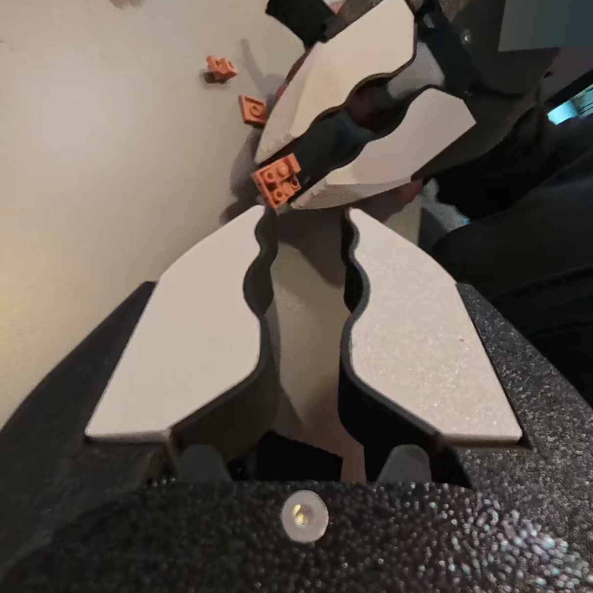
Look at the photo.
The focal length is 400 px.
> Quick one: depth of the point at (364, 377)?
About 7.3 centimeters from the camera.
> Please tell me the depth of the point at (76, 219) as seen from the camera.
Roughly 13.2 centimeters.
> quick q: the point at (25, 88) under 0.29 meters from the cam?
yes
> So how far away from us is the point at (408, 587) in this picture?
The camera is 4.7 centimeters from the point at (408, 587).
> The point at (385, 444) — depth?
Somewhere near 7.3 centimeters.
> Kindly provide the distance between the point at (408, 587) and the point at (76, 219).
roughly 13.4 centimeters
